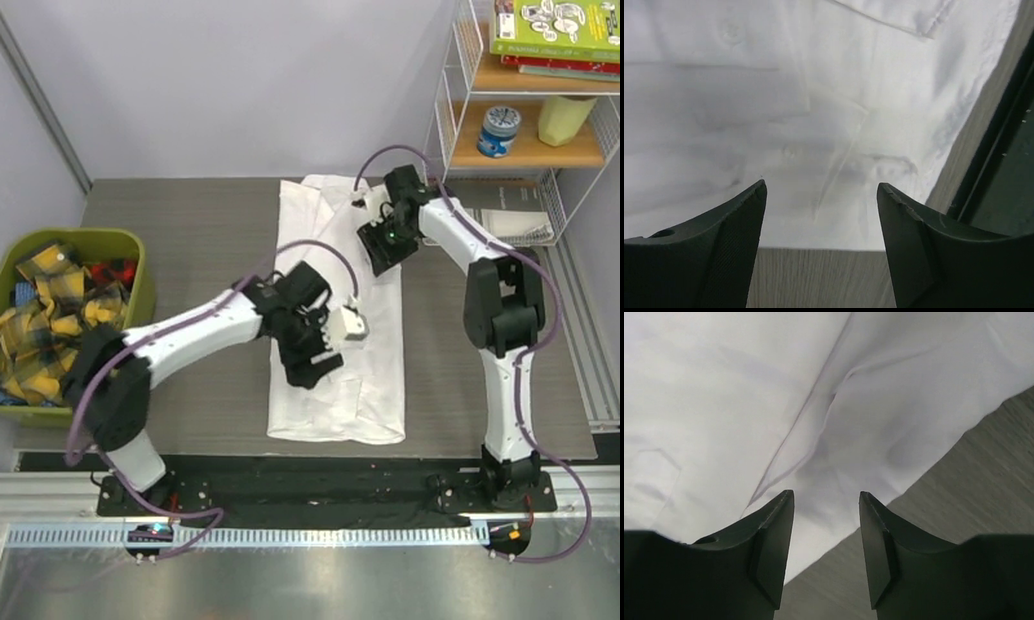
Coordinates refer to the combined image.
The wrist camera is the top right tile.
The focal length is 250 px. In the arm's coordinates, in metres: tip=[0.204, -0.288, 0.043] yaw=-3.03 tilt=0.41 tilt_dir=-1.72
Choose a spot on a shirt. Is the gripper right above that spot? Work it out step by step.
Shirt: at (817, 109)
Going straight down, the gripper lands at: (818, 159)
Error right in the picture ≈ 0.000 m
Error up in the picture ≈ 0.037 m
Picture right, in the arm's axes = (cos(yaw), sin(yaw)) = (cos(-3.03), sin(-3.03)) = (-0.994, -0.111)
Picture up, in the arm's axes = (-sin(yaw), cos(yaw)) = (0.111, -0.994)
Move = error right * picture right + error up * picture up = 0.000 * (-0.994, -0.111) + 0.037 * (0.111, -0.994) = (0.004, -0.037) m
New position = tip + move = (0.204, -0.288) + (0.004, -0.037) = (0.208, -0.325) m
Length of the move = sqrt(0.004^2 + (-0.037)^2) = 0.037 m
Lined up (within 0.02 m)? 0.037 >= 0.02, so no
